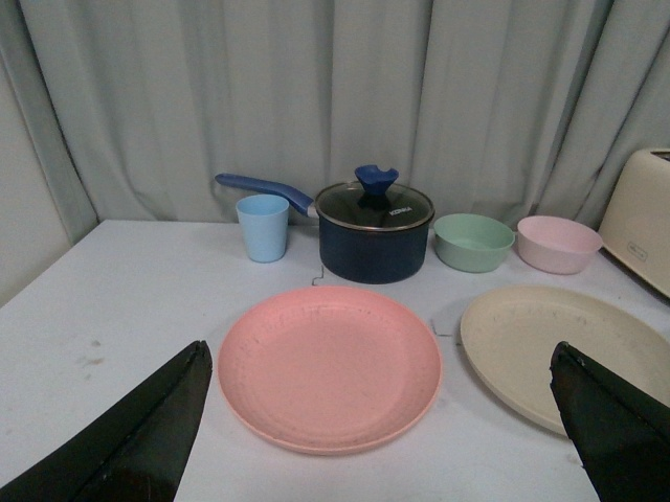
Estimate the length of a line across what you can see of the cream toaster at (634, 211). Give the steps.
Physical span ~ 17.4 cm
Endpoints: (634, 154), (634, 271)
Span in pixels = 271 - 154 = 117 px
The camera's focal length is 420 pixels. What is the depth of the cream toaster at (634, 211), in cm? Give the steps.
Distance from the camera = focal length * physical span / span in pixels = 420 * 17.4 / 117 = 62.5 cm
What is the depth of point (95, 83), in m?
0.580
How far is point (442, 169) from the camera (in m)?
0.644
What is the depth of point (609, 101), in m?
0.580
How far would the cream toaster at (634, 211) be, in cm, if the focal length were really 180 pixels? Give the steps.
Distance from the camera = focal length * physical span / span in pixels = 180 * 17.4 / 117 = 26.8 cm
